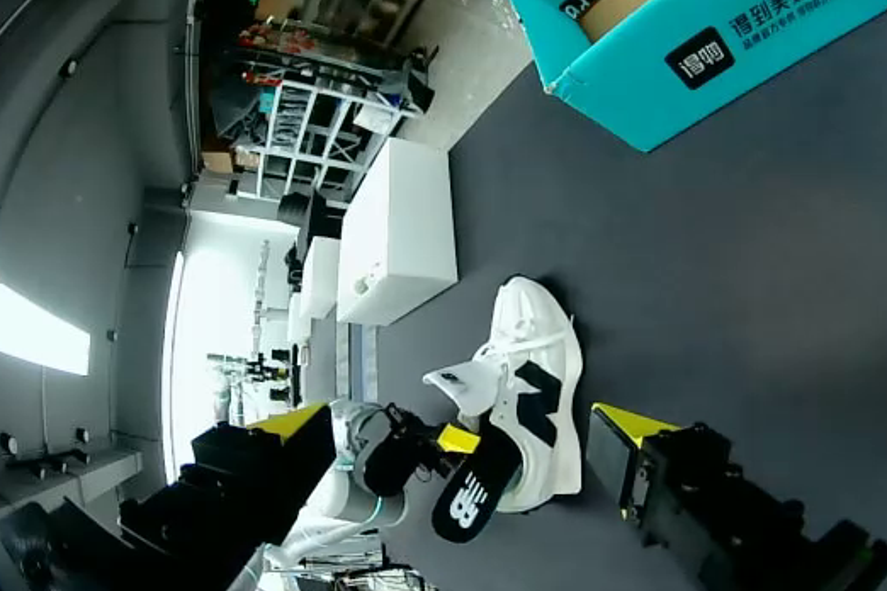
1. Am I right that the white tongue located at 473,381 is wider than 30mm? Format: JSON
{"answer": true}
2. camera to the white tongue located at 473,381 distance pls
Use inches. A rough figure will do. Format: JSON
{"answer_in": 14}
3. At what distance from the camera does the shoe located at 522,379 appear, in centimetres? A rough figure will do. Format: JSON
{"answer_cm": 38}
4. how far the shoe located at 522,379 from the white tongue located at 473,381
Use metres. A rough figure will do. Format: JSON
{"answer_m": 0.06}
